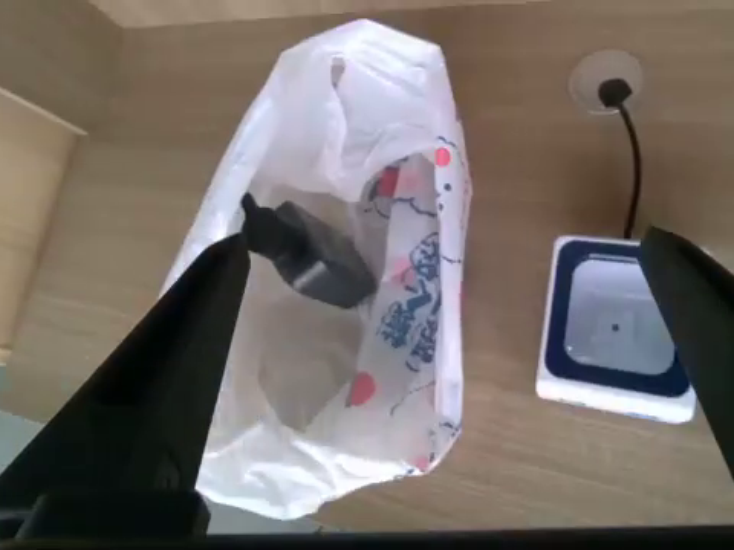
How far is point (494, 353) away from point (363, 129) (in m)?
0.203

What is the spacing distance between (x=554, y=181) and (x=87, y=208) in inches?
20.45

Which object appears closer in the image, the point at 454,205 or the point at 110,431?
the point at 110,431

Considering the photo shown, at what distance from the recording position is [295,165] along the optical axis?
1.230 ft

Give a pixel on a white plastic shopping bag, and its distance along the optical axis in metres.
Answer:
[373,93], 0.357 metres

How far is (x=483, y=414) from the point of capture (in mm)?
377

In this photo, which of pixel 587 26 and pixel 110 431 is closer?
pixel 110 431

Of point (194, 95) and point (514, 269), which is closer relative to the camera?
point (514, 269)

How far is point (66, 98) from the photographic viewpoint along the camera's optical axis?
0.599 metres

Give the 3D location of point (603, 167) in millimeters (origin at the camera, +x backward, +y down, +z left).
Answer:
(-385, -86, -189)

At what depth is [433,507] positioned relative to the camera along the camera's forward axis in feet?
1.233

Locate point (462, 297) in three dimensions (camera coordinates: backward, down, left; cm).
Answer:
(-40.5, 1.8, -7.9)

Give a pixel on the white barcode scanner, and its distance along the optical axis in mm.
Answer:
[618,329], 299 mm

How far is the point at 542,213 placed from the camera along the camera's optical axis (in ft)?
1.297

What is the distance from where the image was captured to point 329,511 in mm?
407

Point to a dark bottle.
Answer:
(306, 258)

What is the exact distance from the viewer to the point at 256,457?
0.359m

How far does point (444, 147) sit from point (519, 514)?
0.863 ft

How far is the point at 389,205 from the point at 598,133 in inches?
7.16

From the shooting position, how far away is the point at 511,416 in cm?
36.9
